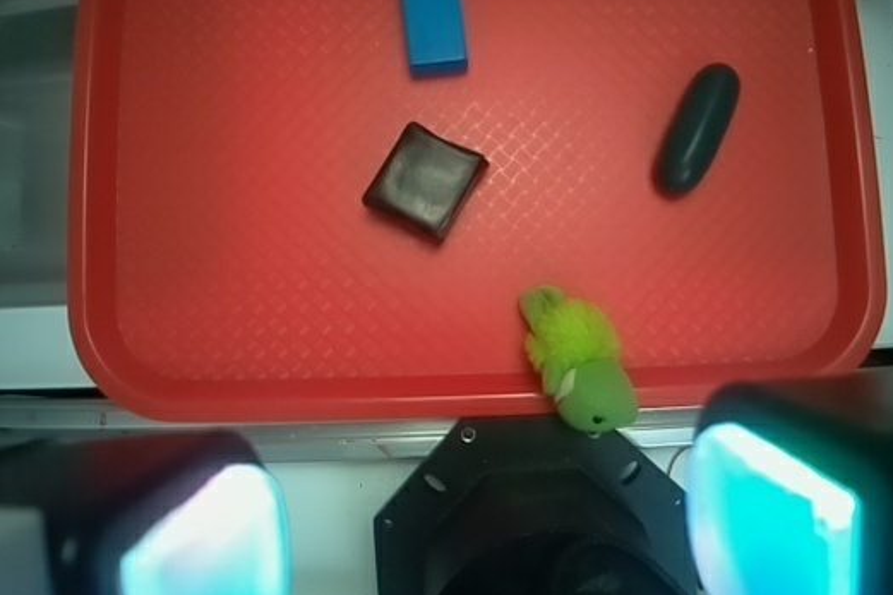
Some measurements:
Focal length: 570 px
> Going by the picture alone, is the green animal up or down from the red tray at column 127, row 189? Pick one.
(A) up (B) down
B
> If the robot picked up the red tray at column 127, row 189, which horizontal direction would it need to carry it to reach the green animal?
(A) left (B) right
B
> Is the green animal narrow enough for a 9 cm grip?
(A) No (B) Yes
B
